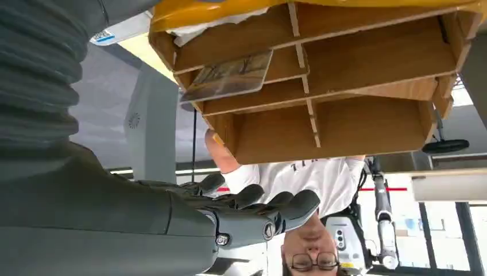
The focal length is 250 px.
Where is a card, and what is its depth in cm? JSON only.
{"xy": [230, 76], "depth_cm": 15.8}
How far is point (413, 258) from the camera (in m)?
4.640
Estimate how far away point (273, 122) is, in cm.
28.8
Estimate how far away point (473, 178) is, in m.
2.238
